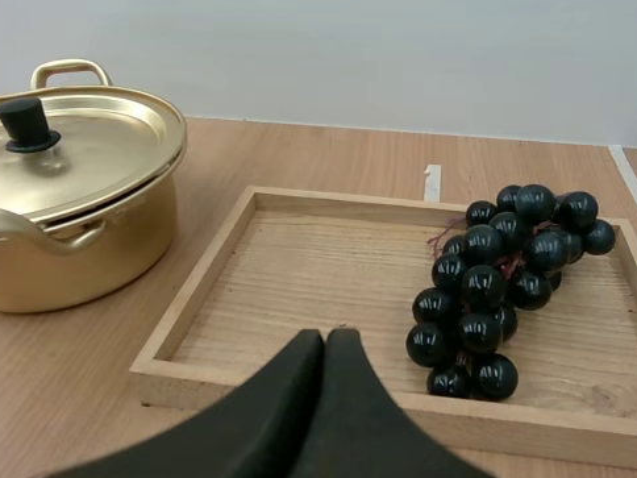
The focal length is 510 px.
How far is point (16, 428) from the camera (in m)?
0.233
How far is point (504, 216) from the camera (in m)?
0.276
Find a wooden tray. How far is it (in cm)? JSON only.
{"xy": [611, 393], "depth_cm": 24.5}
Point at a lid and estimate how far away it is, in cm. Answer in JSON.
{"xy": [101, 141], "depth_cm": 30.7}
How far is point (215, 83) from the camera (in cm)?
48.2
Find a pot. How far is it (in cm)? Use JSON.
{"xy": [70, 200], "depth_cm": 25.9}
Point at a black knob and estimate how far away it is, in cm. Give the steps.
Location: (23, 116)
Opposite edges: (19, 98), (36, 151)
Size in the image = √((36 − 19)² + (151 − 98)²) = 56 px
True size ≈ 3.0 cm
Distance = focal length × true size / size in the image = 510 × 3.0 / 56 = 27.3 cm
